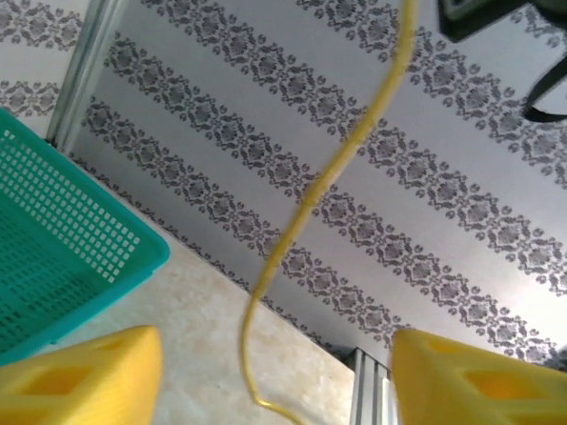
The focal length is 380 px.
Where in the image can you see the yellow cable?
(342, 154)

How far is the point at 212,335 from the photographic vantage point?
0.55m

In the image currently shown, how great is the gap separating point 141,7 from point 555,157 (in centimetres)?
70.5

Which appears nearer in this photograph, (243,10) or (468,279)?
(243,10)

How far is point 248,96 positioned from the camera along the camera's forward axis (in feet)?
2.10

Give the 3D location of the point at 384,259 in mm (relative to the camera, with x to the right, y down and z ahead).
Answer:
(178, 83, 667)

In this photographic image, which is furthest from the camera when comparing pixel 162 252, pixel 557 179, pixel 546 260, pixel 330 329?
pixel 330 329

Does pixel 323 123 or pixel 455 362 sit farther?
pixel 323 123

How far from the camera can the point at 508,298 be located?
634mm

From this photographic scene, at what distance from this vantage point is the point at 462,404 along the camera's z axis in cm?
6.2

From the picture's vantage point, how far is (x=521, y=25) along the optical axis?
514 millimetres

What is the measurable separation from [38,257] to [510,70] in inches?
27.39

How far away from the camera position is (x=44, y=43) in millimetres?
593

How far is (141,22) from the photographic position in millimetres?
642

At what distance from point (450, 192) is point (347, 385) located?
360mm

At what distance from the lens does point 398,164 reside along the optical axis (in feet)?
2.01

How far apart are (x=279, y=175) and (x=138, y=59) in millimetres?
332

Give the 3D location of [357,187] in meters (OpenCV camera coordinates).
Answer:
(0.126, -0.043, 0.640)
